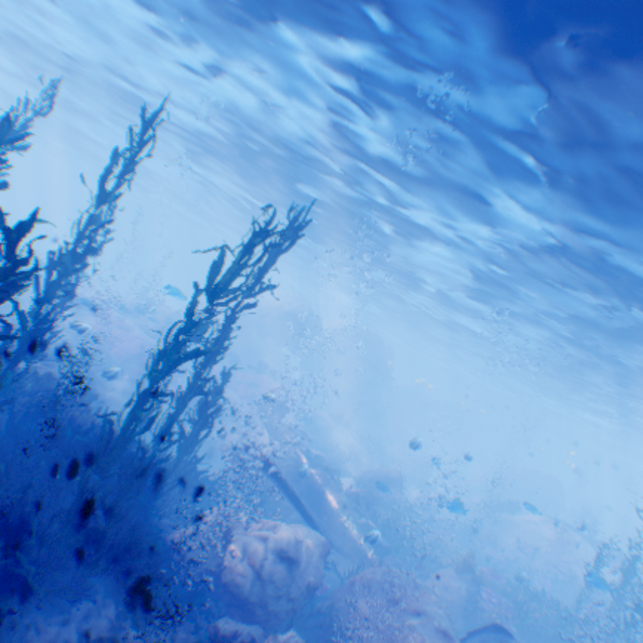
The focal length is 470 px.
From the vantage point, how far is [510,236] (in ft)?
54.6

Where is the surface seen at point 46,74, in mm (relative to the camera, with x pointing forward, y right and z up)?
(28634, -15515, 14053)

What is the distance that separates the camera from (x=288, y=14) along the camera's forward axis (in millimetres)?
11752

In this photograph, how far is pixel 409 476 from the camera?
110 ft

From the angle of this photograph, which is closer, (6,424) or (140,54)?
(6,424)

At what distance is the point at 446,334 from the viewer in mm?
41654

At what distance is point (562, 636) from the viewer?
16031 mm

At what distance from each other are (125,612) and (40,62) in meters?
28.4

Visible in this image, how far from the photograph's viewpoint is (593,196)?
11917 mm

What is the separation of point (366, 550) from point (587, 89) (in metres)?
14.6

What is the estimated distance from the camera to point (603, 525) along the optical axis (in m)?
47.7

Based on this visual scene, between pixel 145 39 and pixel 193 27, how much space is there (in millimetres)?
3528

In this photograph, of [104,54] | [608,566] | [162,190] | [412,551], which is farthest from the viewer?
[162,190]

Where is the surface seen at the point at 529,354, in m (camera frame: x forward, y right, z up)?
(32.66, 14.94, -2.39)

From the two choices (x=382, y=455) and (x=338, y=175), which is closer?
(x=338, y=175)

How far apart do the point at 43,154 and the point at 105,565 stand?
74.4m

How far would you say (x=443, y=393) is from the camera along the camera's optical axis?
5629cm

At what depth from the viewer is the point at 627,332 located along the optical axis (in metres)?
19.4

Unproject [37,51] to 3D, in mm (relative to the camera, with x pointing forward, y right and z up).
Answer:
(25219, -14079, 13540)

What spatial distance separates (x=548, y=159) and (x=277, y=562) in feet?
37.7

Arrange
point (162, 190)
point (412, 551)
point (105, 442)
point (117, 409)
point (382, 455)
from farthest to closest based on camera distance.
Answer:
point (162, 190), point (382, 455), point (117, 409), point (412, 551), point (105, 442)

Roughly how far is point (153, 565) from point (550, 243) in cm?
1478

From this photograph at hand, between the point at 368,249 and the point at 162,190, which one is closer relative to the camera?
the point at 368,249
